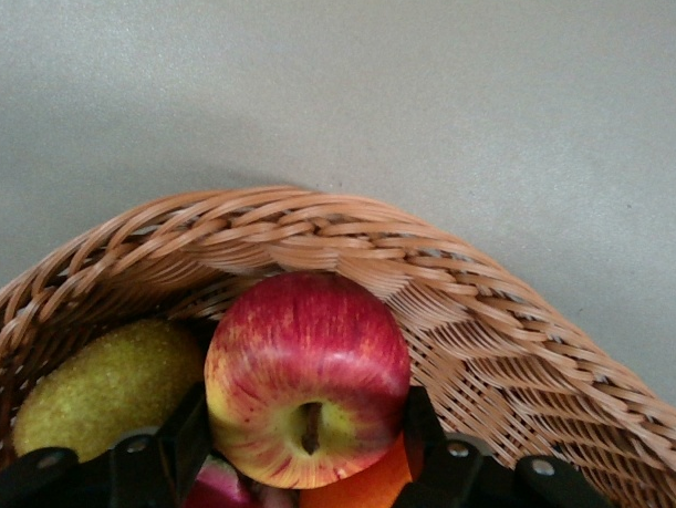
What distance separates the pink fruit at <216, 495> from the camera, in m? Somewhere near 0.151 meters.
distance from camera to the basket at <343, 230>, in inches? Around 5.0 inches.
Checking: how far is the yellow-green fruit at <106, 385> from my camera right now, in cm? About 13.4 centimeters.
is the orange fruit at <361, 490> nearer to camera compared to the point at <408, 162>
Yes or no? Yes
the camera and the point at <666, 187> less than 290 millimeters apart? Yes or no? Yes
